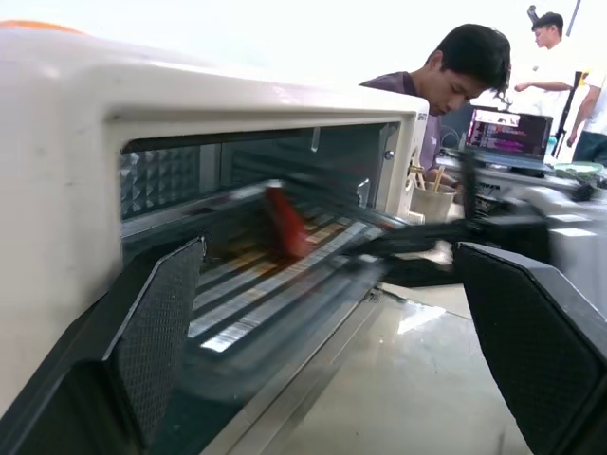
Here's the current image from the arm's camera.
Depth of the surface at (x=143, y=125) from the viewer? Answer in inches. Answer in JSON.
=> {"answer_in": 3.8}
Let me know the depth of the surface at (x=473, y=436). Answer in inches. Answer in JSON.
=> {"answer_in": 9.7}
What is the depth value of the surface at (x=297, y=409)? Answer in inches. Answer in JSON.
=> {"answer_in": 9.2}
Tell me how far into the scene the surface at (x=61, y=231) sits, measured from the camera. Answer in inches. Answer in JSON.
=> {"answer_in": 3.1}
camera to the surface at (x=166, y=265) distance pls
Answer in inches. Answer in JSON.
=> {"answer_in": 3.2}
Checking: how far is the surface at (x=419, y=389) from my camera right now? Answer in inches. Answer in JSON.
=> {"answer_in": 11.0}
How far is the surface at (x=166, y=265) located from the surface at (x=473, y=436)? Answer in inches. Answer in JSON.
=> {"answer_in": 10.0}
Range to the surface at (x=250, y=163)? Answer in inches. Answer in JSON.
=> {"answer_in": 16.0}
